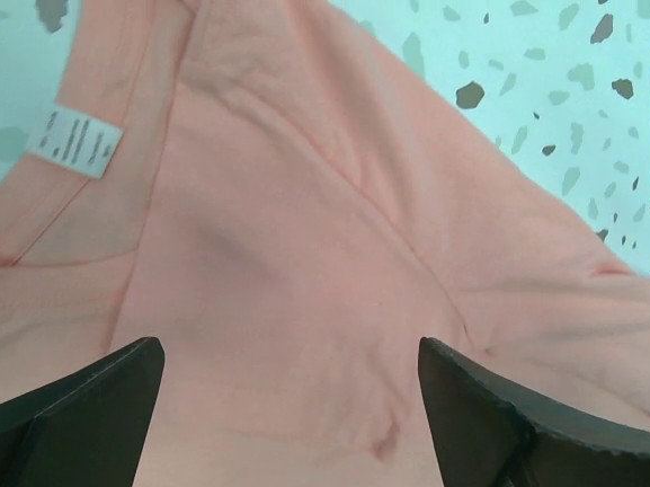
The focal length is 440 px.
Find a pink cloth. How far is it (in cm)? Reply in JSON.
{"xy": [305, 259], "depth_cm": 24.2}
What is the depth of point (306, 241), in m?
0.240
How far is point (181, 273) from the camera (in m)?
0.224
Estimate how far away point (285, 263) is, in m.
0.239
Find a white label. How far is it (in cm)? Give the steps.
Pixel: (76, 140)
Edge pixels: (64, 166), (84, 114)
Span in pixels = √((84 - 64)² + (166 - 114)²) = 56 px
True span ≈ 2.5 cm
Distance from the camera = focal length · true span / span in pixels = 440 · 2.5 / 56 = 19.6 cm
